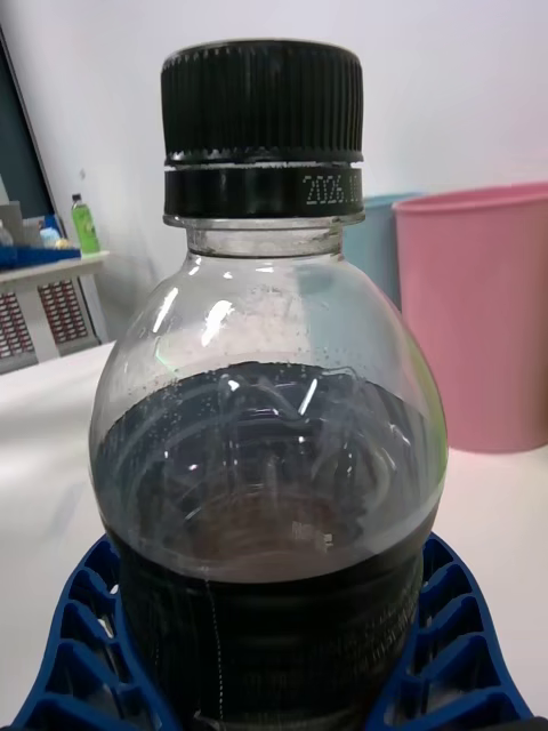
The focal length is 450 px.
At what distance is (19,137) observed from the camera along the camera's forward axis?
262.6 cm

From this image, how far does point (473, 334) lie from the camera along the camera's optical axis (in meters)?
0.37

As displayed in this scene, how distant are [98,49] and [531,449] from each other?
1596mm

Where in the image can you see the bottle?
[270, 458]

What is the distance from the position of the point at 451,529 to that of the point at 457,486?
0.05 metres

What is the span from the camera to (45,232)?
2.24 metres

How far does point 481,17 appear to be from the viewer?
0.45 m

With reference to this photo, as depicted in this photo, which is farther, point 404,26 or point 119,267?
point 119,267

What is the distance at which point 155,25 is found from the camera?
1.01m

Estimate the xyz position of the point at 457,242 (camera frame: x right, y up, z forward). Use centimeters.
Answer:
(14.6, 9.9, 34.8)

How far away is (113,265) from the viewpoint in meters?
2.09

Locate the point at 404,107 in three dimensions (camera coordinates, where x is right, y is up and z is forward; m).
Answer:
(0.168, 0.324, 0.551)

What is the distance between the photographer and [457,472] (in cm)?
39.5

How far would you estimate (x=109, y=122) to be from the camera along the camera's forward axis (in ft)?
4.90

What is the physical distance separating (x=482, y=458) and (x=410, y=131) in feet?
1.33

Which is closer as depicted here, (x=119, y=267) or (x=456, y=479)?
(x=456, y=479)

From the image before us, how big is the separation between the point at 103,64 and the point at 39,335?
0.90 metres

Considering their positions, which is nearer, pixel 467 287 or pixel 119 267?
pixel 467 287
